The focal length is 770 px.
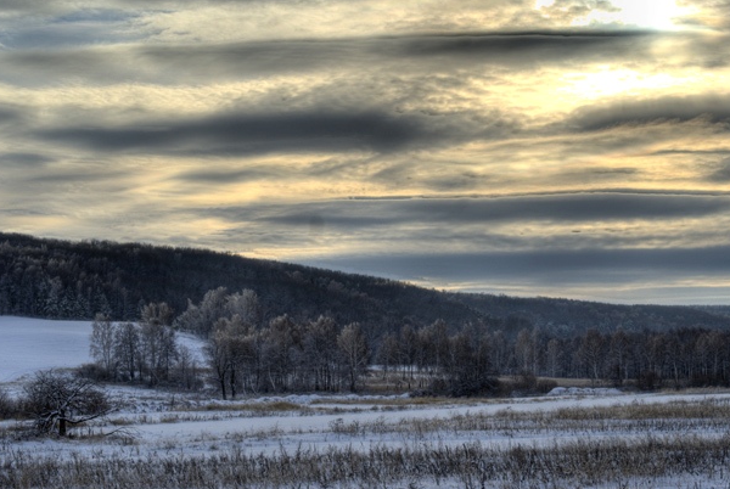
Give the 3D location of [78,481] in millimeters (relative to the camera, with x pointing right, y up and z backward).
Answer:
(-7313, -6048, -19838)

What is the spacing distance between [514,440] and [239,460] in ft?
37.0

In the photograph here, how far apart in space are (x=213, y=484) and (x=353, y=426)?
19.9 metres

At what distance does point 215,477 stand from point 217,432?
1900 centimetres

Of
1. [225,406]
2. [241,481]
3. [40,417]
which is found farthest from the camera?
[225,406]

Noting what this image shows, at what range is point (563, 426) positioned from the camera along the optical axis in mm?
35556

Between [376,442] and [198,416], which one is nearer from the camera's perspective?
[376,442]

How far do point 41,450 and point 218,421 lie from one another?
716 inches

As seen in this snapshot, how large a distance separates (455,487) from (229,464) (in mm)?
7816

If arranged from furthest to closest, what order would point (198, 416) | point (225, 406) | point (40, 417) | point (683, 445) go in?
point (225, 406), point (198, 416), point (40, 417), point (683, 445)

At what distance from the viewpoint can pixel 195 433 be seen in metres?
37.5

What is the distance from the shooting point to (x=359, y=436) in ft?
112

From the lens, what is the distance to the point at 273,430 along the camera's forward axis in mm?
38480

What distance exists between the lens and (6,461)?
24959 mm

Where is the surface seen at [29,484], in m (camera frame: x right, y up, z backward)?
(-7.89, -5.67, -18.31)

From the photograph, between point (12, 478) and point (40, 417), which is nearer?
point (12, 478)

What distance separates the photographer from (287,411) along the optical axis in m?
58.9

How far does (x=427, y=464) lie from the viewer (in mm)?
21194

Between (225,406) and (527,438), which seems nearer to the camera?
(527,438)

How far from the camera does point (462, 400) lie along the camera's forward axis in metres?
79.2

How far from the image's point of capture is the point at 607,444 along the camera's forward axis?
995 inches

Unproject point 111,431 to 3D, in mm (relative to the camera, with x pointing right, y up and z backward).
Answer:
(-12693, -9361, -38869)

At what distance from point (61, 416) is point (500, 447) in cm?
2126
